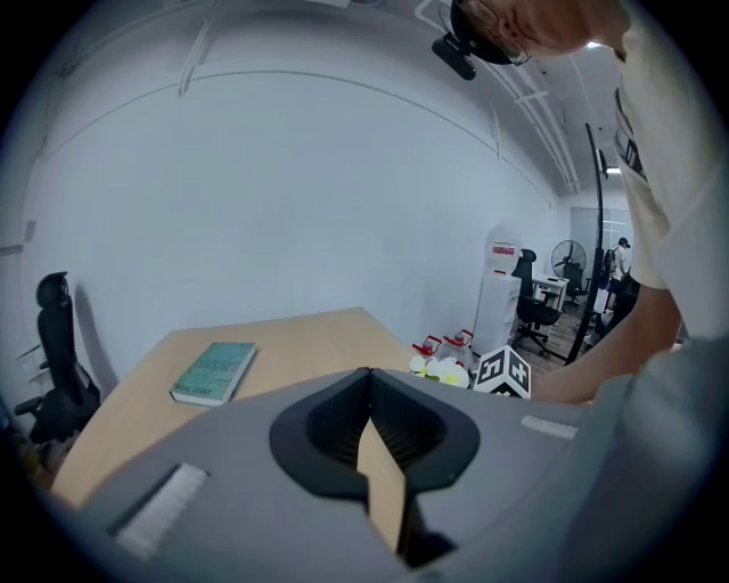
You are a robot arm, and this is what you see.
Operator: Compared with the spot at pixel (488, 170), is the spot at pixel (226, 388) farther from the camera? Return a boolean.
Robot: False
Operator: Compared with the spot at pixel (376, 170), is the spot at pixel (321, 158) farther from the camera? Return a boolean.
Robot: False
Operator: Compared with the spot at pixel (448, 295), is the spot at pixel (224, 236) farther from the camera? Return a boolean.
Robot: False
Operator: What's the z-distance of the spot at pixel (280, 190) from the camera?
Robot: Roughly 0.686 meters
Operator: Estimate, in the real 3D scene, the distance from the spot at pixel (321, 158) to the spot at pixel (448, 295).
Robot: Roughly 1.242 meters
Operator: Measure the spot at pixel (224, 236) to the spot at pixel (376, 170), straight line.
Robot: Roughly 0.835 meters
